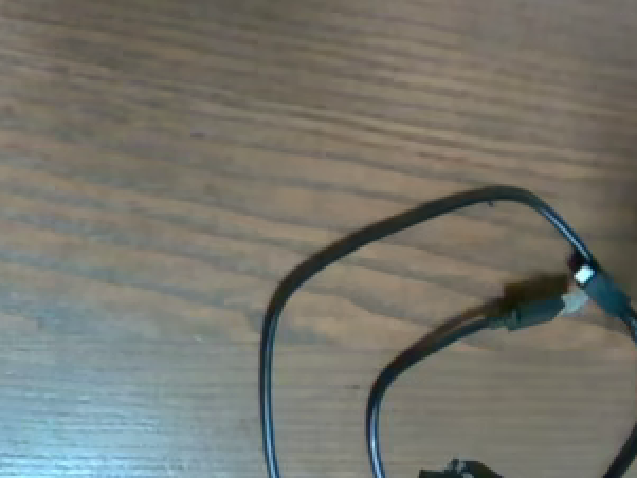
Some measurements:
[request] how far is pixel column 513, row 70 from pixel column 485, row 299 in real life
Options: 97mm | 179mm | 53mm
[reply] 97mm
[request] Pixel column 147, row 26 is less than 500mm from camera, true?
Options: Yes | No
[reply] Yes
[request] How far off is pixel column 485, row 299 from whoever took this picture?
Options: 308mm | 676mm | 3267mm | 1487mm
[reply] 308mm
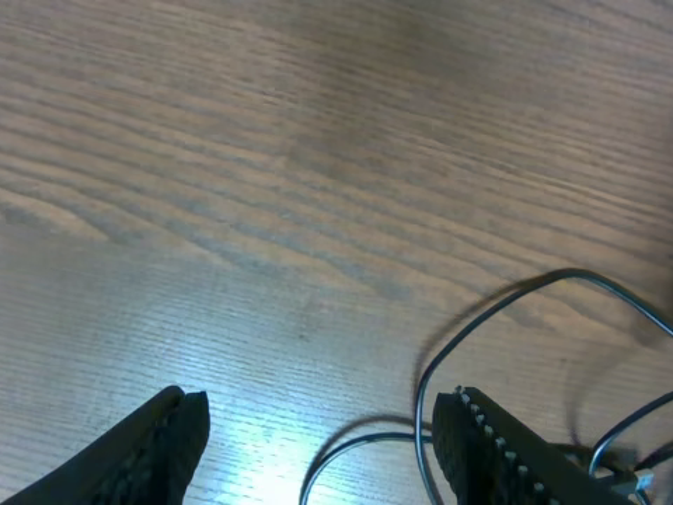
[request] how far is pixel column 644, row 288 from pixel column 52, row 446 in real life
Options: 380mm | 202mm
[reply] 380mm
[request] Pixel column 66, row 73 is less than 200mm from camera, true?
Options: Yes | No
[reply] No
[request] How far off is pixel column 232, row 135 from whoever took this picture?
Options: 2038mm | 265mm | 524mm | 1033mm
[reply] 265mm
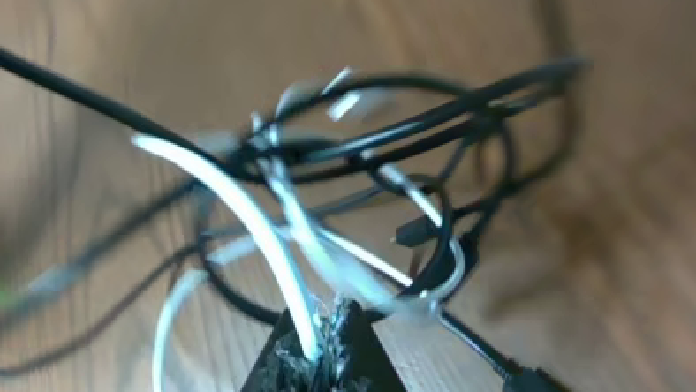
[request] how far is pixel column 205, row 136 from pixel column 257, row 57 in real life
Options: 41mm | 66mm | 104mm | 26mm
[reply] 66mm
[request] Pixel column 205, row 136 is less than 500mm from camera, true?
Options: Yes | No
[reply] Yes
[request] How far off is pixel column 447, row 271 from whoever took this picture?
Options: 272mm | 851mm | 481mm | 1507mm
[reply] 272mm
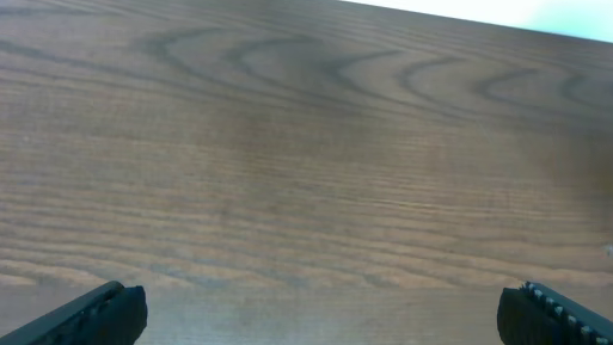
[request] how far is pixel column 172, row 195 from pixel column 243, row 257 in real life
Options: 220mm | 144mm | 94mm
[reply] 94mm
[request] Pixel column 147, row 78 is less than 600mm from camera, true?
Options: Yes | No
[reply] Yes
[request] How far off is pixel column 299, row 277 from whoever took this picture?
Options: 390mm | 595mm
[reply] 390mm
